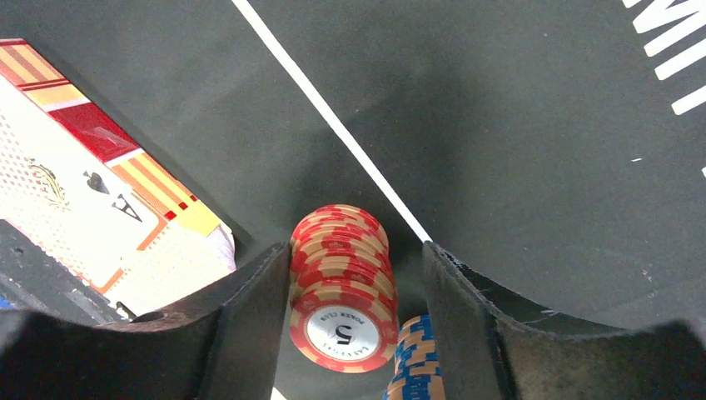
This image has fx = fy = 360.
The z-distance from the camera to the felt mat at <499, 125> is 12.6cm.
Comparing point <132, 197> with point <270, 359>, the object at greater depth is point <132, 197>.
Point <610, 96> appears at a camera distance of 11.7cm.
Point <20, 71> sits 13.2cm from the camera.
Seen from the camera, point <43, 28> lies at a depth of 13.8cm.
The straight-line distance between the felt mat at <499, 125> and point <467, 107> is 1.3cm.
The estimated depth of point <467, 107> from the camera is 12.6cm.
